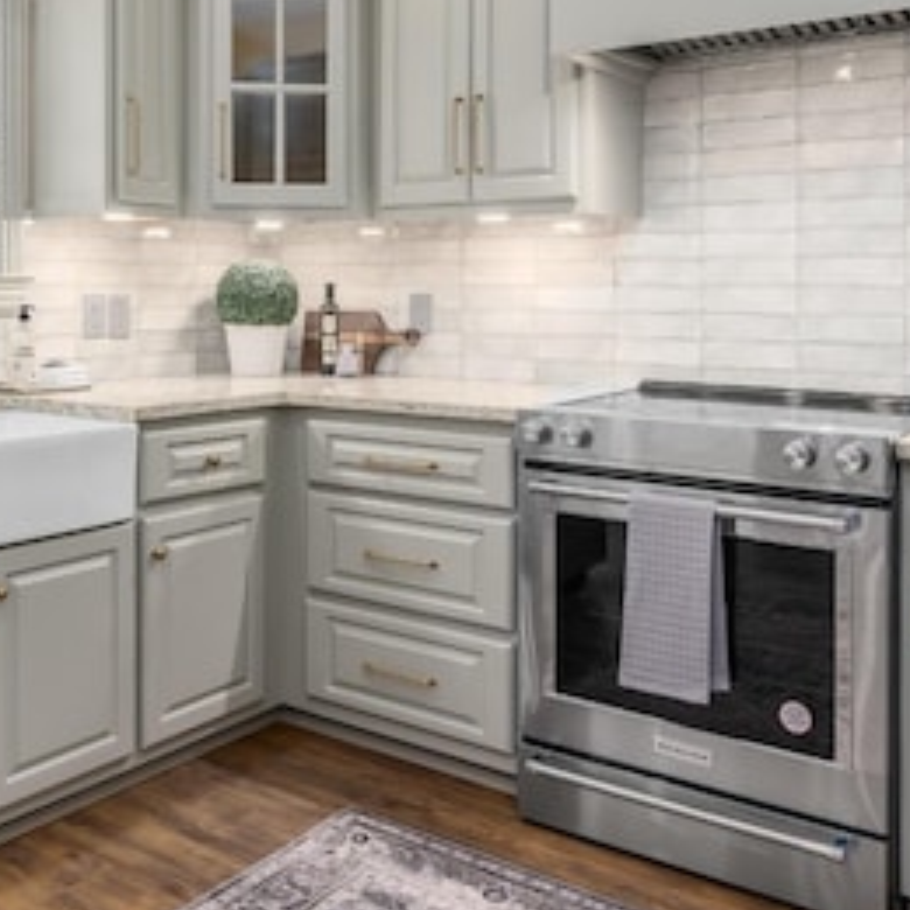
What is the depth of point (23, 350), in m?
3.34
